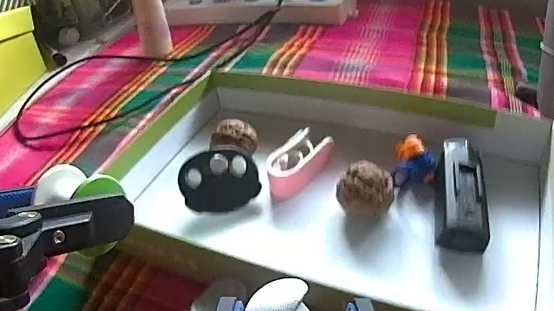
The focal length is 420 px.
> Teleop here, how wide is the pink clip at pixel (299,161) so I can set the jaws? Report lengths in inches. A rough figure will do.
approx. 1 in
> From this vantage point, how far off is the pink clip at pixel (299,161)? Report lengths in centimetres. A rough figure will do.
approx. 24 cm
